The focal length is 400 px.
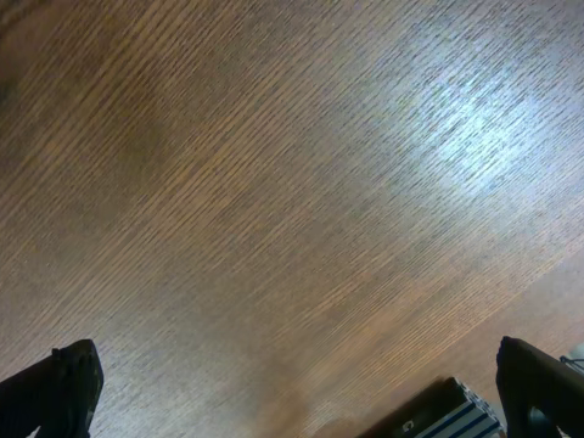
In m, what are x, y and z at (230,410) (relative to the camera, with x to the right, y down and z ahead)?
(-0.043, 0.134, 0.275)

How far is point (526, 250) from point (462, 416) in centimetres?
14.4

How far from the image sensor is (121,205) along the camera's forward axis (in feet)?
0.611

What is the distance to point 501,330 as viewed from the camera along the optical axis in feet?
0.932

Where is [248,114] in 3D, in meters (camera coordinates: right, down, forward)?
(-0.019, -0.046, 0.176)

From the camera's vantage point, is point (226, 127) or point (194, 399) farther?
point (194, 399)

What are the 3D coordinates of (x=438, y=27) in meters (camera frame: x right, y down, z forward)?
(0.064, -0.083, 0.171)

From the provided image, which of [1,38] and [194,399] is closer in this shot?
[1,38]

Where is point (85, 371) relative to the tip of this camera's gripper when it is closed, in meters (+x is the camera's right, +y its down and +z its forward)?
(-0.047, 0.001, -0.004)

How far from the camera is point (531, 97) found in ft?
0.639

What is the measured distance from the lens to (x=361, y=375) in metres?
0.281

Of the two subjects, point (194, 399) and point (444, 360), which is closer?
point (194, 399)

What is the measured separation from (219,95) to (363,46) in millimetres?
65

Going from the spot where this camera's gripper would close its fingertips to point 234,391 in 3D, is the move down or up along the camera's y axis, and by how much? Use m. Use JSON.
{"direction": "down", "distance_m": 0.082}

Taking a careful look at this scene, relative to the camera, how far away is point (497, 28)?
0.575 ft

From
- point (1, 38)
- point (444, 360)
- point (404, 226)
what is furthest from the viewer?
point (444, 360)

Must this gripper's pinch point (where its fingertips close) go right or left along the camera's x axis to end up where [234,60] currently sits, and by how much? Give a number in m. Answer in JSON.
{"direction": "left", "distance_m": 0.023}

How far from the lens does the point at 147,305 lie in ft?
0.715

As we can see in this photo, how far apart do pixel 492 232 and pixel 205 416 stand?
225 millimetres

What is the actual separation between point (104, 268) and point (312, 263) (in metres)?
0.110

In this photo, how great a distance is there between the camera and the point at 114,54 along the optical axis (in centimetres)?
15.4

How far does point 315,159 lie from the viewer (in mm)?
192

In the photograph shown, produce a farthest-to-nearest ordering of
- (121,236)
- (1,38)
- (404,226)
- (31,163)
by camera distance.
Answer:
(404,226) → (121,236) → (31,163) → (1,38)

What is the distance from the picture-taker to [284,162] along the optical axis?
7.47 inches

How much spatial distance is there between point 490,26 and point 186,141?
0.145 meters

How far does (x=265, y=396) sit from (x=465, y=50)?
241 millimetres

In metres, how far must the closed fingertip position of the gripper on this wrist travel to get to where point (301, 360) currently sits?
0.177
